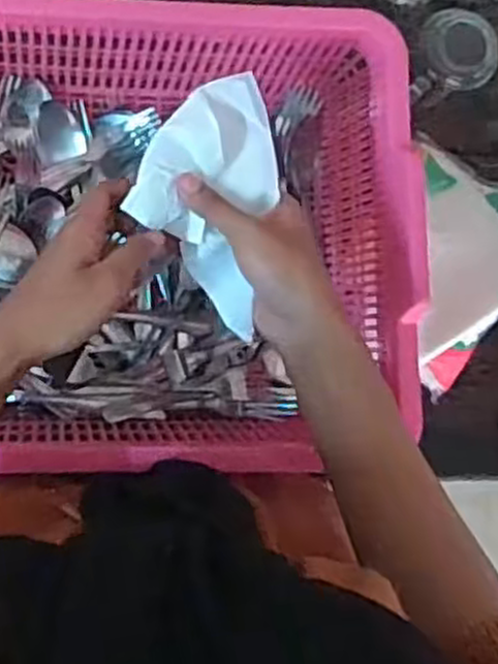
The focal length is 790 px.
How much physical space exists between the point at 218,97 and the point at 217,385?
22.5 cm

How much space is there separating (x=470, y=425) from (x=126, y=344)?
0.29m

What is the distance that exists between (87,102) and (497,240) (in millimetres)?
337

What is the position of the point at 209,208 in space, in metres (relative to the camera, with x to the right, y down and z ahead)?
(-0.023, -0.072, 0.449)

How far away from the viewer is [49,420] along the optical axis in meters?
0.55

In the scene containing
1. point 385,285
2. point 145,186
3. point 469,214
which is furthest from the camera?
point 469,214

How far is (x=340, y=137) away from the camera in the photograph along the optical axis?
61.0 centimetres

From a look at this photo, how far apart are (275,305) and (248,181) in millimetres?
77

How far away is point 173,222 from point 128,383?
0.552ft

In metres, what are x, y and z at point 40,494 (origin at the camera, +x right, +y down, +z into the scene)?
(-0.120, 0.093, 0.451)

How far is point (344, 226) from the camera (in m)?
0.61

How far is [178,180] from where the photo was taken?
1.473 feet

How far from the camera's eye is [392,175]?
1.778 feet

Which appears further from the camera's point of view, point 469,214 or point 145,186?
point 469,214

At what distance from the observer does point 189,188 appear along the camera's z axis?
1.478ft

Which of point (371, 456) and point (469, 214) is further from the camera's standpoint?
point (469, 214)

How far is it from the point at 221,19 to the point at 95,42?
97 millimetres

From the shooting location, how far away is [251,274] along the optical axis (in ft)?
1.49

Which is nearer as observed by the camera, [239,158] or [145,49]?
[239,158]

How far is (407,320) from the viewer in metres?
0.54

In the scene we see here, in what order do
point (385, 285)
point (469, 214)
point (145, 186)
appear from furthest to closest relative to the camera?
point (469, 214) → point (385, 285) → point (145, 186)

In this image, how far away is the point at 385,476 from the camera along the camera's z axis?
17.56 inches

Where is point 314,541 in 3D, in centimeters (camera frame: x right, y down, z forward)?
(3.7, 12.3, 49.4)
